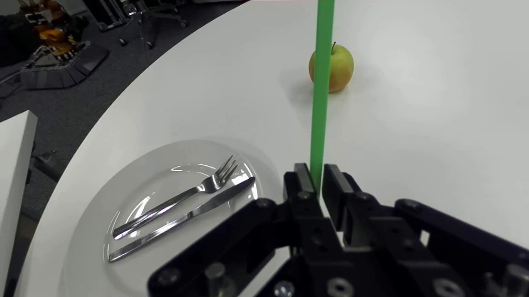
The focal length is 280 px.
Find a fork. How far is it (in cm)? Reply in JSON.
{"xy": [213, 182], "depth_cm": 37.4}
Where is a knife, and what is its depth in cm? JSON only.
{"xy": [221, 198], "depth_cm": 34.4}
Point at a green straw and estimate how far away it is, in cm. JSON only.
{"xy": [325, 44], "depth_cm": 14.0}
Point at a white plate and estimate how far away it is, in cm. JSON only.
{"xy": [171, 168], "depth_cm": 41.4}
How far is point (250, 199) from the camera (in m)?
0.341
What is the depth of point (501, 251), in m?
0.087
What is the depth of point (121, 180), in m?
0.408
